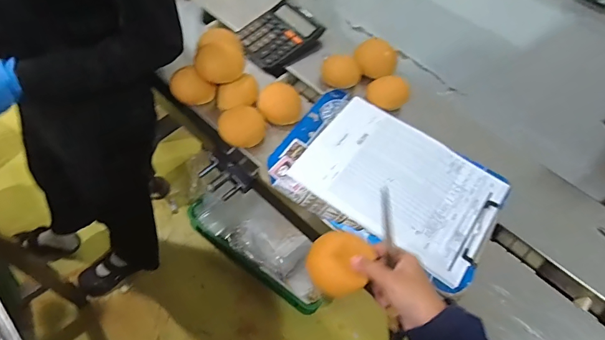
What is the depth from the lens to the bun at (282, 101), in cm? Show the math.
Opposite edges: (256, 103), (302, 103)
Actual span across the line of sight ~ 7.9 cm
Span in the image = 302 - 256 = 46 px
Focal length ~ 380 px
Depth = focal length * actual span / span in the image = 380 * 7.9 / 46 = 65.3 cm
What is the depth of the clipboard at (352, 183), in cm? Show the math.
Opposite edges: (291, 131), (484, 242)
Actual span across the line of sight ~ 36.2 cm
Span in the image = sqrt((484 - 291)**2 + (242 - 131)**2) = 223 px
Depth = focal length * actual span / span in the image = 380 * 36.2 / 223 = 61.7 cm
